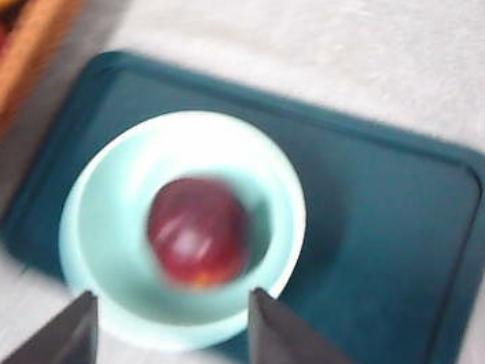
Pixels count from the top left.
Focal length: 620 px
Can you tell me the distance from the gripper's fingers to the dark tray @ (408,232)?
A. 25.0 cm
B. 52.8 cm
A.
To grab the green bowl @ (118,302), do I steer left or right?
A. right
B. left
B.
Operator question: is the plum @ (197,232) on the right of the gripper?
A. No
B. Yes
B.
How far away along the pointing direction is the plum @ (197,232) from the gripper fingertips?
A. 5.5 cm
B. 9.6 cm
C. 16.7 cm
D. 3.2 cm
C.
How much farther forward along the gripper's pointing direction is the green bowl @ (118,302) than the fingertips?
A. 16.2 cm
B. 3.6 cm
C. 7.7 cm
A.
